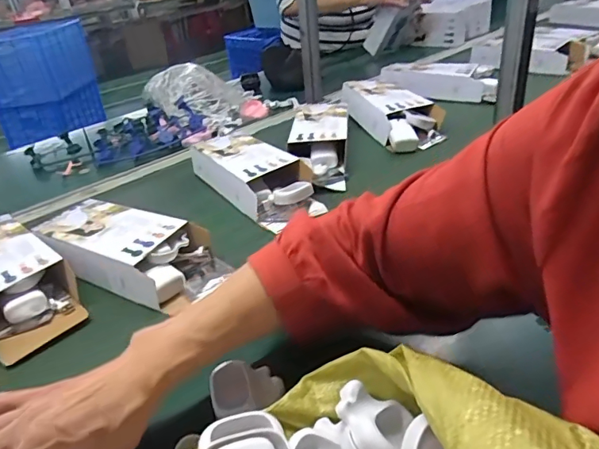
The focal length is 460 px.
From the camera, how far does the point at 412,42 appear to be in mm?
1428

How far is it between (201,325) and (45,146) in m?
0.768

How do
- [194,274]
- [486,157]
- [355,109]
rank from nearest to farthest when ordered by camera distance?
1. [486,157]
2. [194,274]
3. [355,109]

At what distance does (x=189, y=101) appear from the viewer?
952 mm

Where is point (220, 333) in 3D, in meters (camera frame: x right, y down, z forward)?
(-0.061, 0.083, 0.351)

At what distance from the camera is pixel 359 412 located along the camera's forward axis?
32.6cm

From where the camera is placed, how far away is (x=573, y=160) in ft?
0.782

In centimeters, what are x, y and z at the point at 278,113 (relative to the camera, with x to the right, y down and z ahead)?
(-4.8, -24.5, 101.8)

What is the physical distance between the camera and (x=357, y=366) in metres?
0.359

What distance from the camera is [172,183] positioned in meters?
0.782

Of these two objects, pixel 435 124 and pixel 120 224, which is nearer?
pixel 120 224

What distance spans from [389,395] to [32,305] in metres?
0.398

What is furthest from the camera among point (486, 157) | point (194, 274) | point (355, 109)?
point (355, 109)

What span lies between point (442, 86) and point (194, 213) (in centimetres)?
59.5

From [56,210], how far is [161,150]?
0.228m

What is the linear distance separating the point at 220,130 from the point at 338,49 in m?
0.707

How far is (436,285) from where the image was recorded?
34.9 centimetres

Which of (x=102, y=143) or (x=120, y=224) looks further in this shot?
(x=102, y=143)

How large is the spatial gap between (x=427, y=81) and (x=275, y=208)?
1.714ft

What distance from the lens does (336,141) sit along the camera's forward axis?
2.461 ft

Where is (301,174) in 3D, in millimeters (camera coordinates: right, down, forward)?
(2, -74, 695)

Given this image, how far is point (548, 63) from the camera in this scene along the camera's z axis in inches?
42.46

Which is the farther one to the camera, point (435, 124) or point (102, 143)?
point (102, 143)
